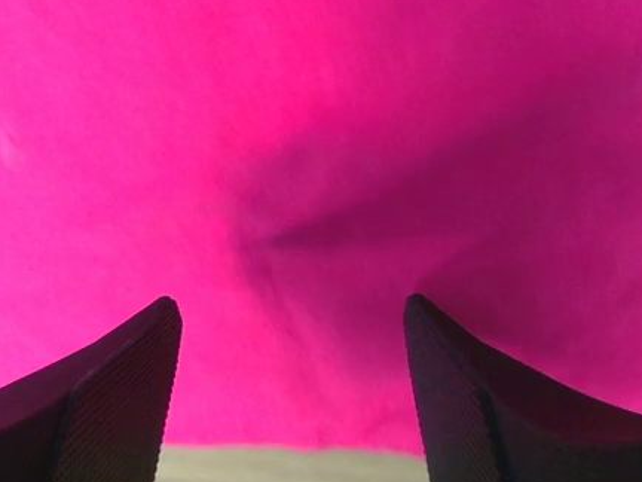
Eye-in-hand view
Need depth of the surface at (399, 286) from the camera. 15.2 cm.
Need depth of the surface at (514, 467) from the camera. 7.1 cm.
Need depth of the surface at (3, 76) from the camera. 16.7 cm.
